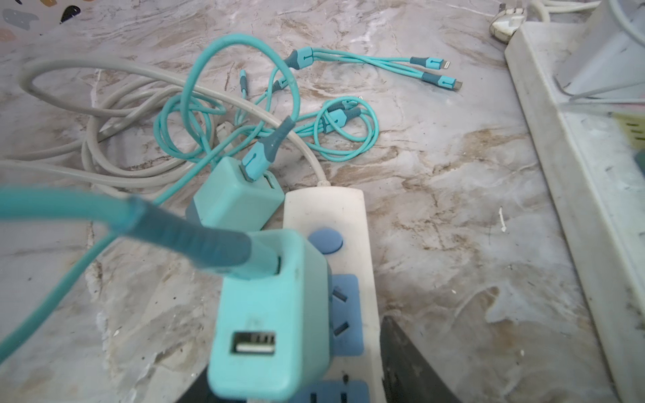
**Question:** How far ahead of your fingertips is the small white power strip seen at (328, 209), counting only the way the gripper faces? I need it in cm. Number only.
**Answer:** 5.7

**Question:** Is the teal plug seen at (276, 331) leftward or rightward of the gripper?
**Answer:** left

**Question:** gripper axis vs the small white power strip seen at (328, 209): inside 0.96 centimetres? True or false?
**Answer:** False.

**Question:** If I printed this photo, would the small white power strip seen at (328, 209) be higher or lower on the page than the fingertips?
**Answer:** Higher.

